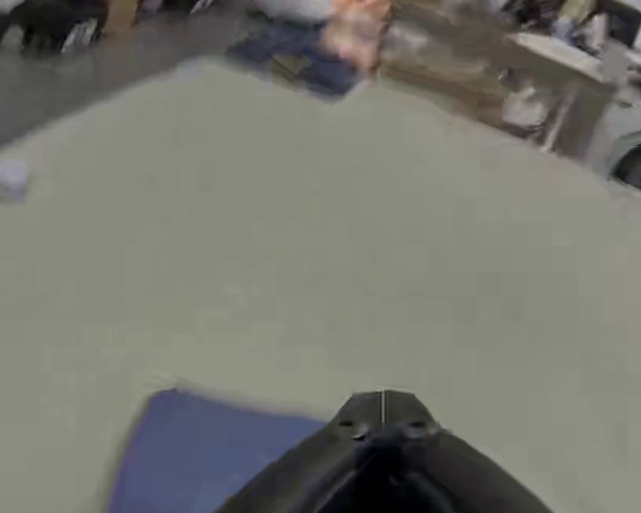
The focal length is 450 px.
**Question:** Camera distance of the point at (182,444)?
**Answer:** ~29.0 centimetres

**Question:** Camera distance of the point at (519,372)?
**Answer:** ~41.7 centimetres

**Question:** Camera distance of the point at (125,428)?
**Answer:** ~30.3 centimetres

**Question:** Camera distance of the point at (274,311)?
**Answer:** ~42.2 centimetres

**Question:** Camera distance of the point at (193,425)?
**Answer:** ~30.5 centimetres

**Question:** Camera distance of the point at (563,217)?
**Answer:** ~70.2 centimetres

